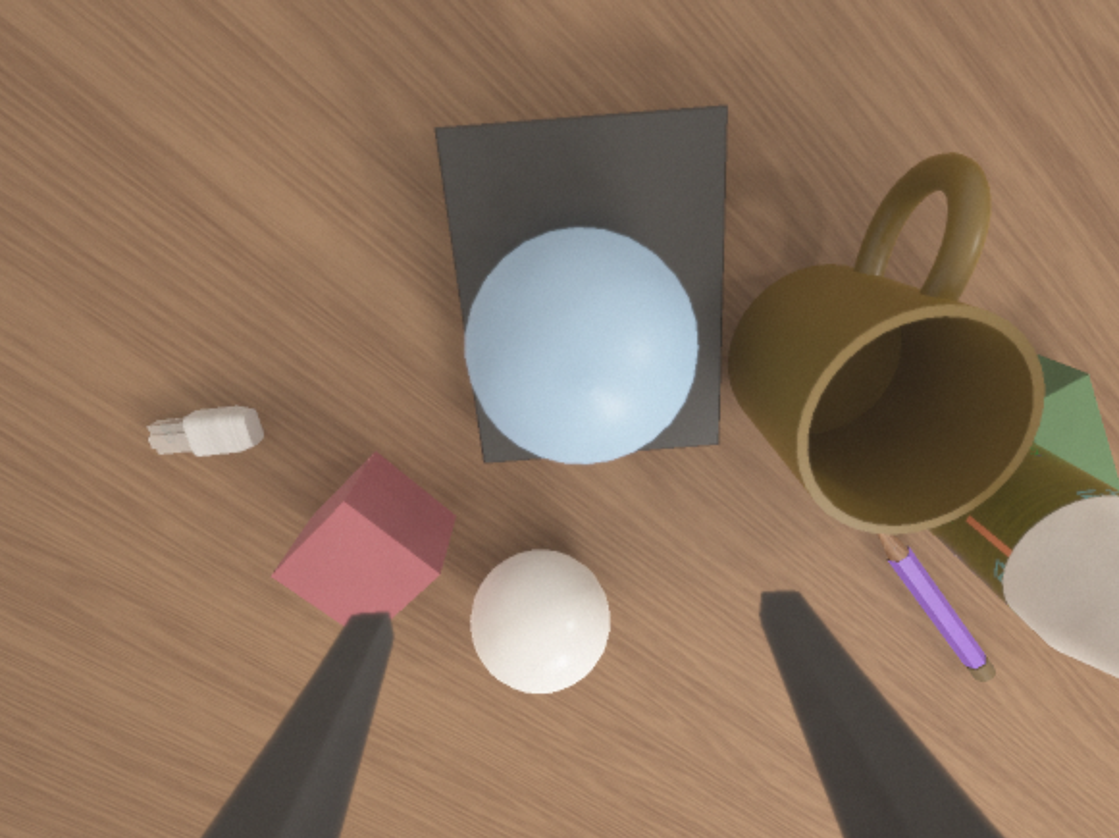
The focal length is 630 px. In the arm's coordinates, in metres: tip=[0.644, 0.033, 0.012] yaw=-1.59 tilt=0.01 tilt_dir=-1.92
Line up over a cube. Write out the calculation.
Cube: pixel (368, 546)
Spot straight below the gripper: (567, 448)
Gap right in the picture ~ -0.071 m
Gap up in the picture ~ -0.051 m
Picture right, in the arm's axes = (cos(yaw), sin(yaw)) = (cos(-1.59), sin(-1.59)) = (-0.019, -1.000)
Picture up, in the arm's axes = (-sin(yaw), cos(yaw)) = (1.000, -0.019)
Move = gap right * picture right + gap up * picture up = -0.071 * (-0.019, -1.000) + (-0.051) * (1.000, -0.019) = (-0.050, 0.072) m
New position = tip + move = (0.644, 0.033) + (-0.050, 0.072) = (0.594, 0.105) m
Length of the move = sqrt((-0.050)**2 + 0.072**2) = 0.088 m
Already lined up (within 0.02 m)? 0.088 >= 0.02, so no
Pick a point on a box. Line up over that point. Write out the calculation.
Box: pixel (609, 187)
Spot straight below the gripper: (567, 448)
Gap right in the picture ~ 0.018 m
Gap up in the picture ~ 0.061 m
Picture right, in the arm's axes = (cos(yaw), sin(yaw)) = (cos(-1.59), sin(-1.59)) = (-0.019, -1.000)
Picture up, in the arm's axes = (-sin(yaw), cos(yaw)) = (1.000, -0.019)
Move = gap right * picture right + gap up * picture up = 0.018 * (-0.019, -1.000) + 0.061 * (1.000, -0.019) = (0.061, -0.019) m
New position = tip + move = (0.644, 0.033) + (0.061, -0.019) = (0.705, 0.014) m
Length of the move = sqrt(0.061**2 + (-0.019)**2) = 0.064 m
Already lined up (within 0.02 m)? 0.064 >= 0.02, so no
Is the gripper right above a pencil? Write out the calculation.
Pencil: pixel (936, 607)
Spot straight below the gripper: (567, 448)
Gap right in the picture ~ 0.165 m
Gap up in the picture ~ -0.120 m
Picture right, in the arm's axes = (cos(yaw), sin(yaw)) = (cos(-1.59), sin(-1.59)) = (-0.019, -1.000)
Picture up, in the arm's axes = (-sin(yaw), cos(yaw)) = (1.000, -0.019)
Move = gap right * picture right + gap up * picture up = 0.165 * (-0.019, -1.000) + (-0.120) * (1.000, -0.019) = (-0.123, -0.163) m
New position = tip + move = (0.644, 0.033) + (-0.123, -0.163) = (0.521, -0.130) m
Length of the move = sqrt((-0.123)**2 + (-0.163)**2) = 0.204 m
Lined up (within 0.02 m)? 0.204 >= 0.02, so no
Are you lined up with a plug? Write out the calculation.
Plug: pixel (208, 432)
Spot straight below the gripper: (567, 448)
Gap right in the picture ~ -0.133 m
Gap up in the picture ~ -0.017 m (as if seen from straight overhead; perspective puts the point's pixel above the landing spot)
Picture right, in the arm's axes = (cos(yaw), sin(yaw)) = (cos(-1.59), sin(-1.59)) = (-0.019, -1.000)
Picture up, in the arm's axes = (-sin(yaw), cos(yaw)) = (1.000, -0.019)
Move = gap right * picture right + gap up * picture up = -0.133 * (-0.019, -1.000) + (-0.017) * (1.000, -0.019) = (-0.014, 0.133) m
New position = tip + move = (0.644, 0.033) + (-0.014, 0.133) = (0.630, 0.166) m
Length of the move = sqrt((-0.014)**2 + 0.133**2) = 0.134 m
Lined up (within 0.02 m)? 0.134 >= 0.02, so no
